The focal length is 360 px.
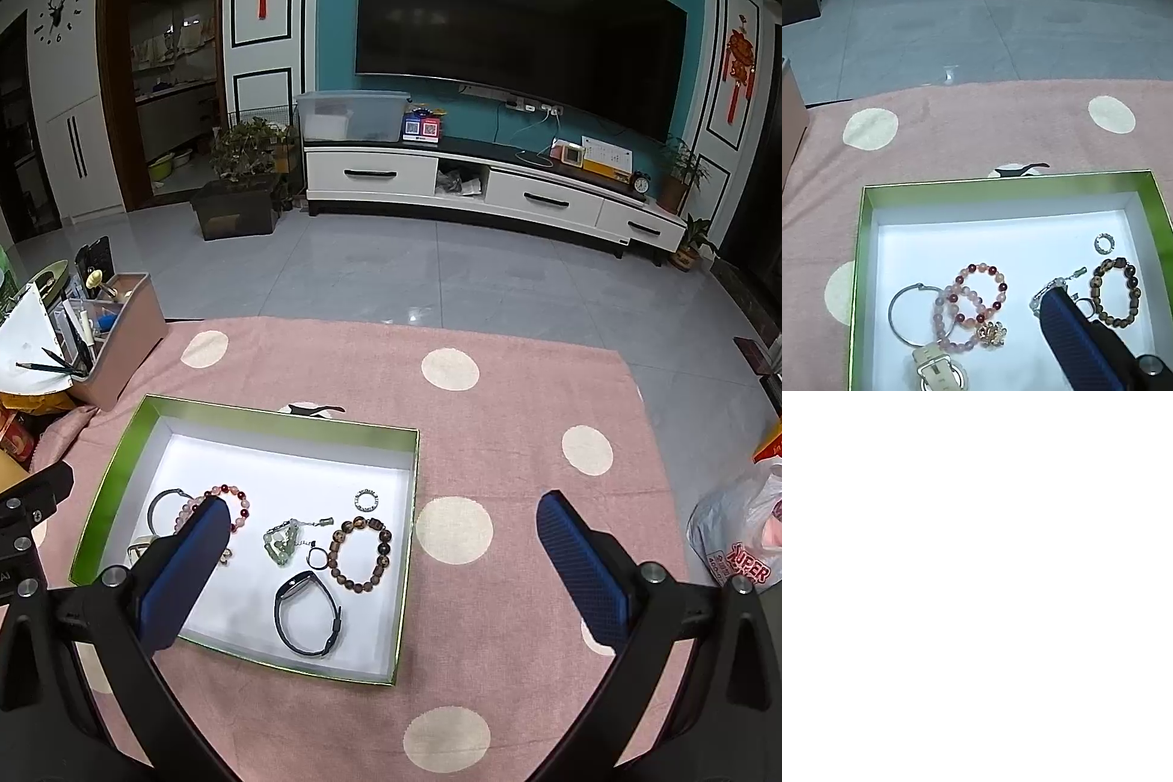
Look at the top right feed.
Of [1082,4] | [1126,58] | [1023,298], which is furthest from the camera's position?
[1082,4]

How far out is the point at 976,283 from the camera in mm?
329

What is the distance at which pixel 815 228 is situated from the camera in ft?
1.13

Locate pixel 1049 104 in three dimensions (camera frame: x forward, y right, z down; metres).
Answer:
(0.464, 0.100, -0.120)

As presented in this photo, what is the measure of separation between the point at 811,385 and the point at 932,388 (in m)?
0.12

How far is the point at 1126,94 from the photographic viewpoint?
19.22 inches

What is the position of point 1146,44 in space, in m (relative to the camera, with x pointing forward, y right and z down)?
(1.391, 0.802, -0.653)

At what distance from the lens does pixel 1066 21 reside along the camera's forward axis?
55.94 inches

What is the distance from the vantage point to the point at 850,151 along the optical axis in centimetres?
40.2

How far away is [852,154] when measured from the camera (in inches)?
15.72

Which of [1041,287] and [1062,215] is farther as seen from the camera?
[1062,215]

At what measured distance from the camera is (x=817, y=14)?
53.58 inches

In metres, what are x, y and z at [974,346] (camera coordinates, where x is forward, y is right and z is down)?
(0.297, 0.002, 0.133)

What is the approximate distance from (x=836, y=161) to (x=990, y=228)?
19.5 centimetres

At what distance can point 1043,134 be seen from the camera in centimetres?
43.7

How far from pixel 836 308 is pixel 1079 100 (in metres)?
0.40

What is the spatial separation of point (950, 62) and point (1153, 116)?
891mm

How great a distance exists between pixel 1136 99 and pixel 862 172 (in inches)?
15.90

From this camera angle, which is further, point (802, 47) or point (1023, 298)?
point (802, 47)

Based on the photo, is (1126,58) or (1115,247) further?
(1126,58)

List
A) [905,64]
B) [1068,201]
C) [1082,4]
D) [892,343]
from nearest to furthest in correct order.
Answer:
1. [892,343]
2. [1068,201]
3. [905,64]
4. [1082,4]

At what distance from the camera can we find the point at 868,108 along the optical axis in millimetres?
438

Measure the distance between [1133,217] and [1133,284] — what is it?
0.07 meters
